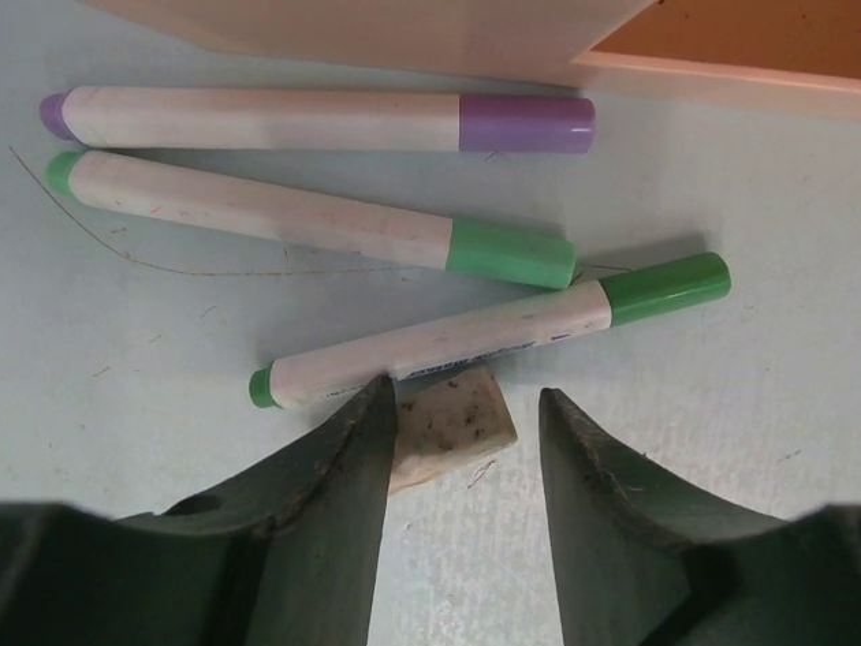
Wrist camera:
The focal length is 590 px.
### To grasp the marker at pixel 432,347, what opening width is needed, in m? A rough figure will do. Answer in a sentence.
The width of the marker at pixel 432,347 is 0.01 m.

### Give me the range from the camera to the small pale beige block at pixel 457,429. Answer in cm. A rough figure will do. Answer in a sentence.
Looking through the camera, the small pale beige block at pixel 457,429 is about 15 cm away.

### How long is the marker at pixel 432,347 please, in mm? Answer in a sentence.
Taking its longest dimension, the marker at pixel 432,347 measures about 123 mm.

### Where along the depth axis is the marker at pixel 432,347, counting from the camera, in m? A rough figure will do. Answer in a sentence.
The marker at pixel 432,347 sits 0.15 m from the camera.

